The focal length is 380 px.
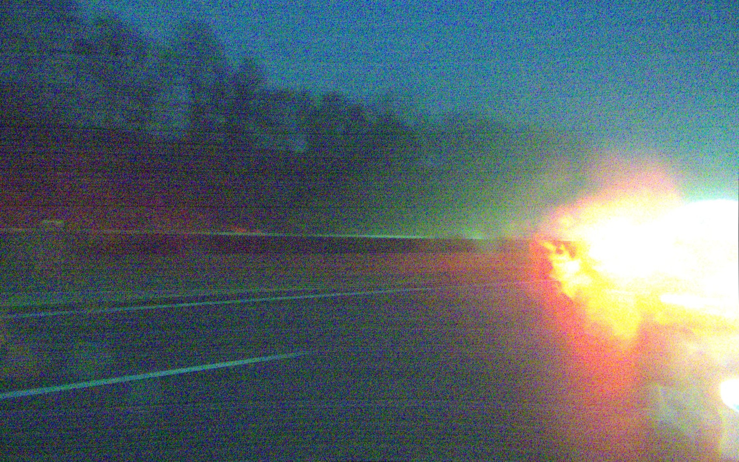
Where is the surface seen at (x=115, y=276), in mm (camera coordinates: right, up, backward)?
(-5578, -883, -8222)

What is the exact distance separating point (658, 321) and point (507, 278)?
7097 mm

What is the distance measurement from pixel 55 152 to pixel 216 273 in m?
32.4

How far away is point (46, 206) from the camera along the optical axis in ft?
92.3

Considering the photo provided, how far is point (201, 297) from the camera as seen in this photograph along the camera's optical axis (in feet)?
27.4

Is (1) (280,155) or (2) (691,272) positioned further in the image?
(1) (280,155)

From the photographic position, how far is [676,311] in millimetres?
5197

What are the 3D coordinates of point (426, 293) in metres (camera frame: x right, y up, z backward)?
(1.32, -1.40, -9.28)

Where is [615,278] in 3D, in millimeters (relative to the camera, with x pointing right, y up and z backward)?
(3756, -663, -5846)

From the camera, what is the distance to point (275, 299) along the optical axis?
838 centimetres

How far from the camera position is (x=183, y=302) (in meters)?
7.61

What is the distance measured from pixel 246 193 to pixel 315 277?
27905 millimetres

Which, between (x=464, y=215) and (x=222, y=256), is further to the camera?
(x=464, y=215)

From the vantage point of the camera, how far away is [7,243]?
8.01 meters

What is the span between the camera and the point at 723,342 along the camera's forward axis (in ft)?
17.5

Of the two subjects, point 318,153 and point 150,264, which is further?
point 318,153

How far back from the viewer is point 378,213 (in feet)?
142

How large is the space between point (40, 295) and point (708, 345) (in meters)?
11.5

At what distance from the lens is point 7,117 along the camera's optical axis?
128ft

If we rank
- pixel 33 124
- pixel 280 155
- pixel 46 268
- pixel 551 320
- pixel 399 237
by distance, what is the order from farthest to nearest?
1. pixel 280 155
2. pixel 33 124
3. pixel 399 237
4. pixel 46 268
5. pixel 551 320

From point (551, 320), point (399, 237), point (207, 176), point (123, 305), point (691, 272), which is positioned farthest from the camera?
point (207, 176)

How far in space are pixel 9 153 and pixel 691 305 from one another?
5096 cm

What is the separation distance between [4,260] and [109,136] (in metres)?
43.7
